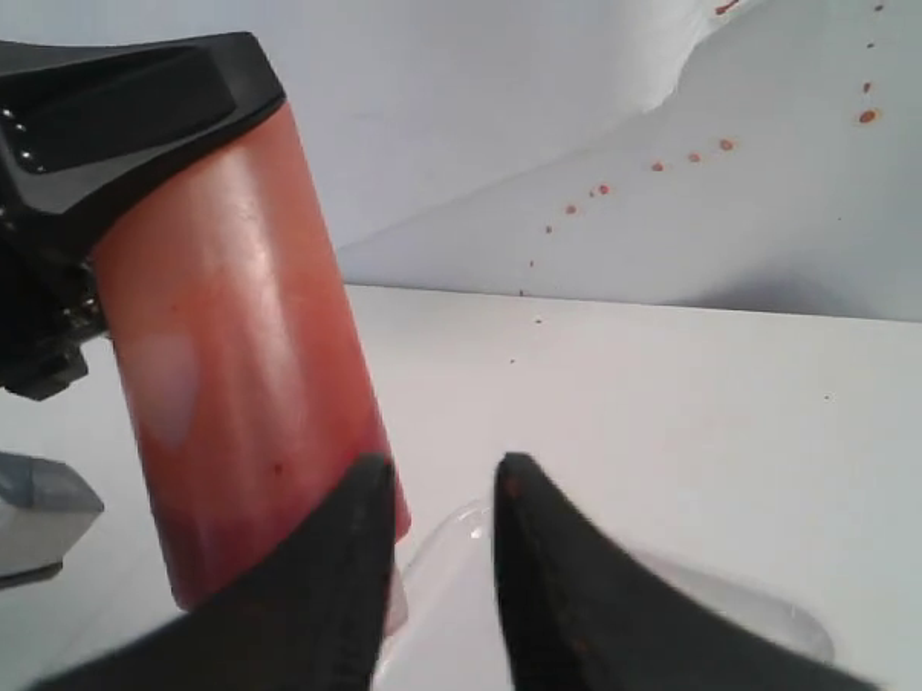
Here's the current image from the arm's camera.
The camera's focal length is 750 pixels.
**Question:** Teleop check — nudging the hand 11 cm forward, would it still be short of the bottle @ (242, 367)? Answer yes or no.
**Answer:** No

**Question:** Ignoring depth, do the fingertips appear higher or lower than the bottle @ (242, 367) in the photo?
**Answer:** Lower

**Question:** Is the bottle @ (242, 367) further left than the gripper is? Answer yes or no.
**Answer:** Yes

